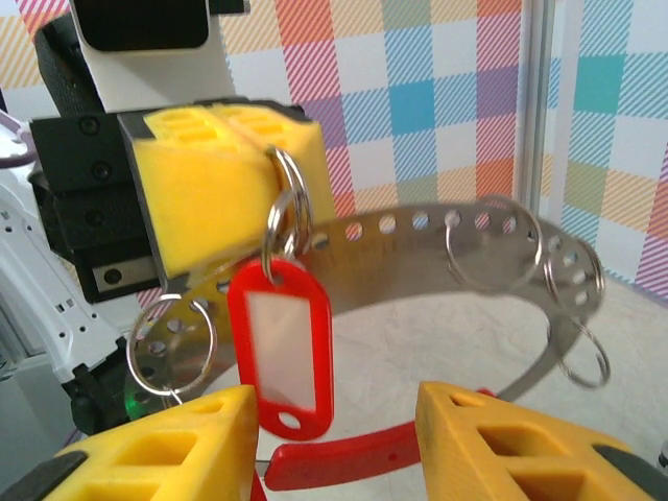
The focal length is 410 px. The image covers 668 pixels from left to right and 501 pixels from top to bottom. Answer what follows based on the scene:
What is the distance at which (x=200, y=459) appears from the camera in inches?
2.43

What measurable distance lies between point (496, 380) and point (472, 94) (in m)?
0.52

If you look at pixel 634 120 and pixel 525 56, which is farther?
pixel 525 56

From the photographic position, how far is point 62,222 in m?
0.14

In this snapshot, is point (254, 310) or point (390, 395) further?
point (390, 395)

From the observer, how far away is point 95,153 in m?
0.14

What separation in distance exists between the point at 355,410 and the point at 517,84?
26.46 inches

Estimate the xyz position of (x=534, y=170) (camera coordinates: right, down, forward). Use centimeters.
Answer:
(42.3, -16.7, 83.7)

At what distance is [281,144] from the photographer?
9.9 cm

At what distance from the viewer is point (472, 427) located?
0.228 ft

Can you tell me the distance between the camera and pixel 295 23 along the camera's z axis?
64.4 cm

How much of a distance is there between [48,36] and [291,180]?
0.587 feet

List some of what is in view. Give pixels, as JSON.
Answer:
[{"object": "keyring", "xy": [459, 245]}, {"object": "key", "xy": [280, 338]}]

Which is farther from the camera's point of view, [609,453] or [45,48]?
[45,48]

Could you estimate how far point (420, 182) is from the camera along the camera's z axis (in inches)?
31.81

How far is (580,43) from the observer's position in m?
0.68

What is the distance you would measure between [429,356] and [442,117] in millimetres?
448

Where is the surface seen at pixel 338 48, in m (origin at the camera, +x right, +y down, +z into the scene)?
(0.016, -0.336, 0.674)
